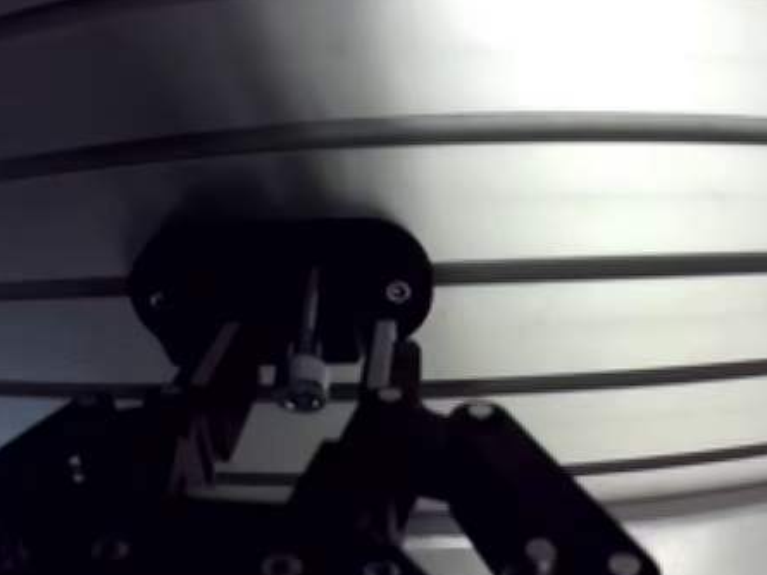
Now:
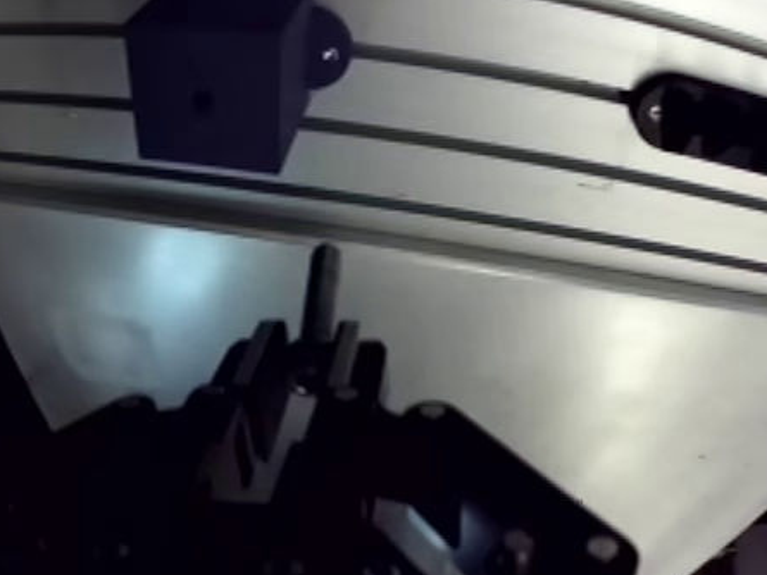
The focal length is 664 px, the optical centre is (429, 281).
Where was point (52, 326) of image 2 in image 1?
out of view
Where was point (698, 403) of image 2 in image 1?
out of view
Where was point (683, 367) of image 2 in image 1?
out of view
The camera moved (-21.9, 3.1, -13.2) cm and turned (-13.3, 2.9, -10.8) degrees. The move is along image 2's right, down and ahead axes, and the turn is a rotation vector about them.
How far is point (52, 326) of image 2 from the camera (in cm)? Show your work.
In image 1: out of view, so can't triangulate
Estimated depth ~ 49.4 cm
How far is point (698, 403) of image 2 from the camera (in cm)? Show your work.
In image 1: out of view, so can't triangulate
Estimated depth ~ 50.5 cm
